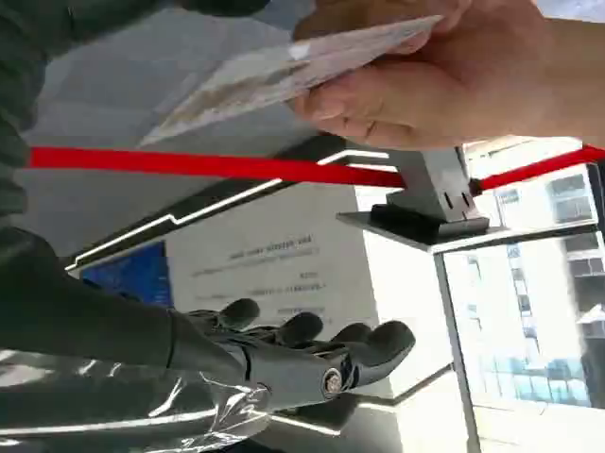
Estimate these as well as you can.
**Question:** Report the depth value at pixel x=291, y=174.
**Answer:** around 35.5 in

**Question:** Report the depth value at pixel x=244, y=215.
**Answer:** around 122.4 in

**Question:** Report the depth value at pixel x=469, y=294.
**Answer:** around 133.6 in

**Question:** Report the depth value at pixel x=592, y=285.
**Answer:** around 111.0 in

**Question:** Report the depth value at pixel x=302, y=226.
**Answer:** around 108.4 in

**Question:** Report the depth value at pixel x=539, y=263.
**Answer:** around 120.1 in

